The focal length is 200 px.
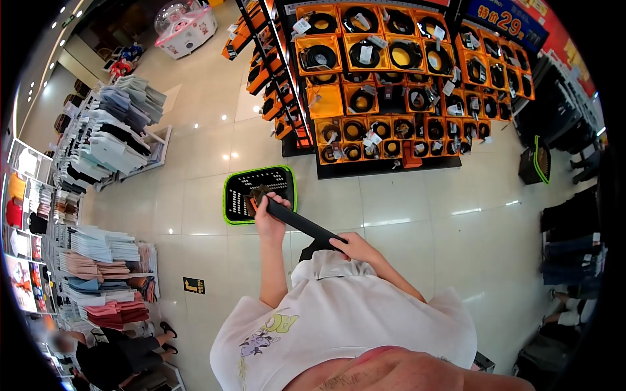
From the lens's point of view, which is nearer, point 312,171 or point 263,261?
point 263,261

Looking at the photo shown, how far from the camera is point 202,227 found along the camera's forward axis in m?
1.833

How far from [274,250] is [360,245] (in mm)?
216

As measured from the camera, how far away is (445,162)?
155.2 cm

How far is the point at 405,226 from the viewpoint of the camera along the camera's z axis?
1470 millimetres

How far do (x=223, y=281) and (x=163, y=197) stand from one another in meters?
1.222

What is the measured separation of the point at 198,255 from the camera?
174.5cm

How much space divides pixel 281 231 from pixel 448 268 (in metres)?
1.685

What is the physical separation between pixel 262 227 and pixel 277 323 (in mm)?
248

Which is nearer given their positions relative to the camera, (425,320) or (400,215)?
(425,320)

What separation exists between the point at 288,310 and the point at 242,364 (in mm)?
135

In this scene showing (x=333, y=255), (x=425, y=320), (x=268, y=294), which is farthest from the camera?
(x=333, y=255)

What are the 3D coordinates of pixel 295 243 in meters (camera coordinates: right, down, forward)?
(-0.106, 0.399, 1.671)

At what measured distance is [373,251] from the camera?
47.7cm

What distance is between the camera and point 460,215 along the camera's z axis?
4.658ft

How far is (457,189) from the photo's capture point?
1.472 meters

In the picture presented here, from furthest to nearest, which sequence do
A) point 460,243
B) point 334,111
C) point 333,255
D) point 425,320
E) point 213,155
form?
point 213,155 > point 460,243 > point 334,111 > point 333,255 > point 425,320

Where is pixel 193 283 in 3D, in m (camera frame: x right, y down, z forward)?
(-1.161, 0.888, 1.659)

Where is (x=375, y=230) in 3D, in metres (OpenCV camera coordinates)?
(0.541, 0.276, 1.543)

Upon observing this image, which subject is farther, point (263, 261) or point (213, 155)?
point (213, 155)

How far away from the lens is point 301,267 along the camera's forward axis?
2.267ft

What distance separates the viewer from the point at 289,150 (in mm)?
1778

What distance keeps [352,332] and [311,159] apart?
164.2 centimetres
